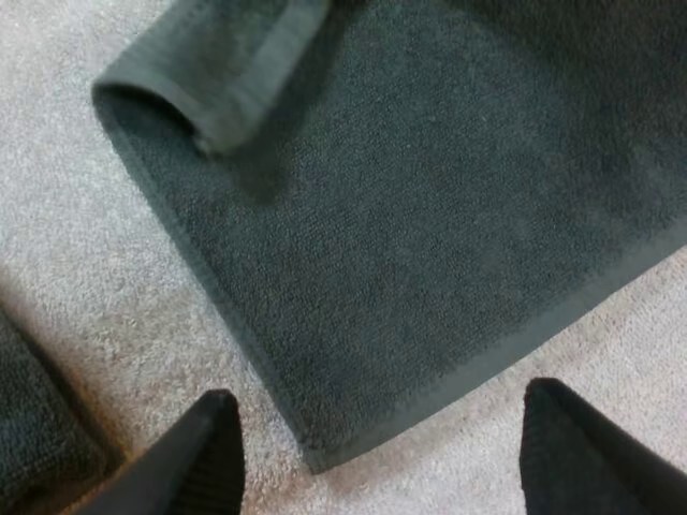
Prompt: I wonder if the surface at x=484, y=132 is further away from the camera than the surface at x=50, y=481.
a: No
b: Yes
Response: b

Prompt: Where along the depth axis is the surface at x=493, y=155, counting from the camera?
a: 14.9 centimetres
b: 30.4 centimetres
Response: b

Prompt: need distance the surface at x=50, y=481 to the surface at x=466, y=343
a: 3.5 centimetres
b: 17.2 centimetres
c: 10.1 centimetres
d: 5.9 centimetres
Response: b

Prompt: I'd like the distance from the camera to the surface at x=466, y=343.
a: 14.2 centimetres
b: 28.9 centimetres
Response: b

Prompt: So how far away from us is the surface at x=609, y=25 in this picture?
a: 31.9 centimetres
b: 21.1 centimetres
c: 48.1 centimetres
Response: a

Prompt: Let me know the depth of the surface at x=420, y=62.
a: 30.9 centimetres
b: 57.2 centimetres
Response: a

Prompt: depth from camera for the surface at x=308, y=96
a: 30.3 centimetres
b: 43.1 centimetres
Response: a

